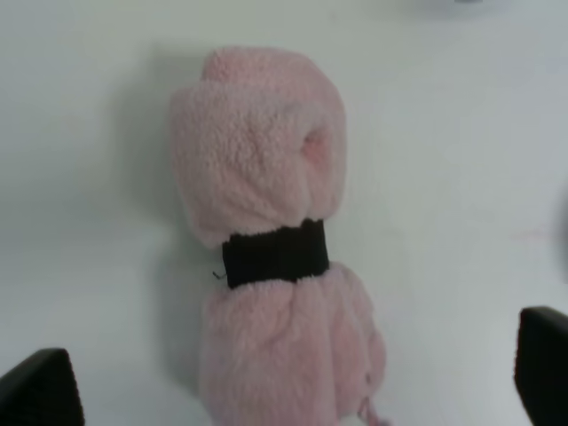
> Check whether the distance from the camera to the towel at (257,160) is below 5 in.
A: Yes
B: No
B: No
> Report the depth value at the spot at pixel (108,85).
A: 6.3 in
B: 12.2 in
B: 12.2 in
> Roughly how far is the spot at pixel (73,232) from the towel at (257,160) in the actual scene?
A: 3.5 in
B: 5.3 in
B: 5.3 in
